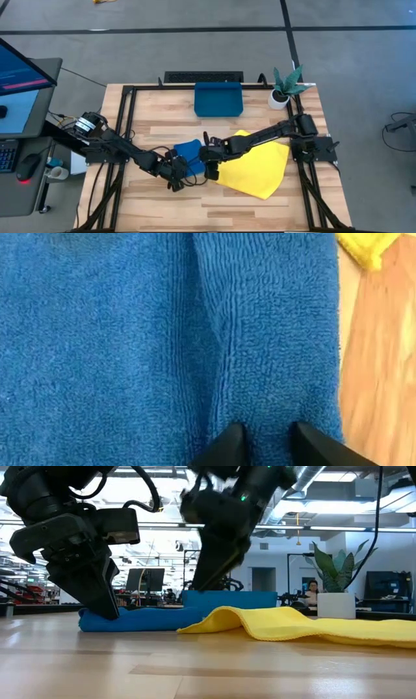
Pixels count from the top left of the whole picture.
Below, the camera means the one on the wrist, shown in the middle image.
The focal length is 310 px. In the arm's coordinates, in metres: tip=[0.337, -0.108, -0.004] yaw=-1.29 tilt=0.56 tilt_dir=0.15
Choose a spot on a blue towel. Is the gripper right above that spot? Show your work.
Blue towel: pixel (288, 302)
Spot straight below the gripper: (266, 436)
Gap right in the image ≈ 0.006 m
Gap up in the image ≈ 0.046 m
Image right, in the arm's axes = (cos(yaw), sin(yaw)) = (cos(-1.29), sin(-1.29)) = (0.277, -0.961)
Image up, in the arm's axes = (-sin(yaw), cos(yaw)) = (0.961, 0.277)
Move = gap right × image right + gap up × image up = 0.006 × (0.277, -0.961) + 0.046 × (0.961, 0.277) = (0.046, 0.007) m
Goal = tip + move = (0.337, -0.108) + (0.046, 0.007) = (0.383, -0.101) m
Length of the move = √(0.046² + 0.007²) = 0.047 m
Lined up (within 0.02 m)? 0.047 ≥ 0.02, so no
